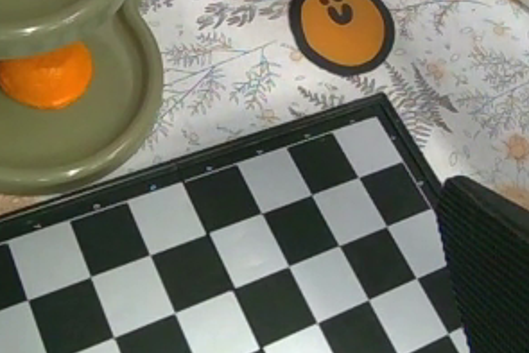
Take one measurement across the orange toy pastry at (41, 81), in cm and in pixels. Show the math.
Real size ≈ 5.6 cm
Endpoints: (4, 91), (91, 70)
Size in the image = √((91 − 4)² + (91 − 70)²) = 89 px
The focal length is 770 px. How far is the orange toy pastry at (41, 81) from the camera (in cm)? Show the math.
Distance = focal length × real size ÷ size in the image = 770 × 5.6 ÷ 89 = 48.4 cm
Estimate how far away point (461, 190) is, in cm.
13.7
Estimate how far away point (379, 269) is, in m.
0.46
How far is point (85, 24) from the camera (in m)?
0.36
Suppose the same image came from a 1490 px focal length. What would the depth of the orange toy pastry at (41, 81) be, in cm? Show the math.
Distance = focal length × real size ÷ size in the image = 1490 × 5.6 ÷ 89 = 93.8 cm
